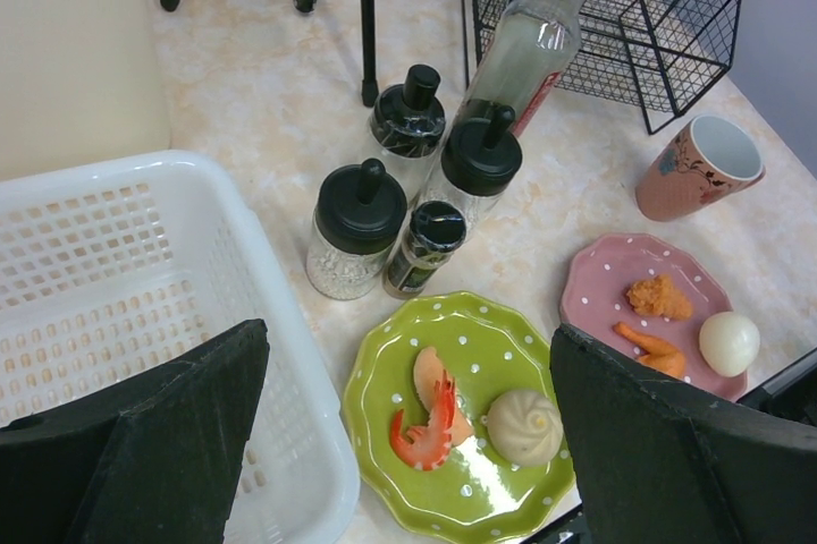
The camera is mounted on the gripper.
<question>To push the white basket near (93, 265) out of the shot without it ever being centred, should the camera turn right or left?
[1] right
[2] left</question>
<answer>[1]</answer>
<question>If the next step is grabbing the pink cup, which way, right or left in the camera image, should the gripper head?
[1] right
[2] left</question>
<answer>[1]</answer>
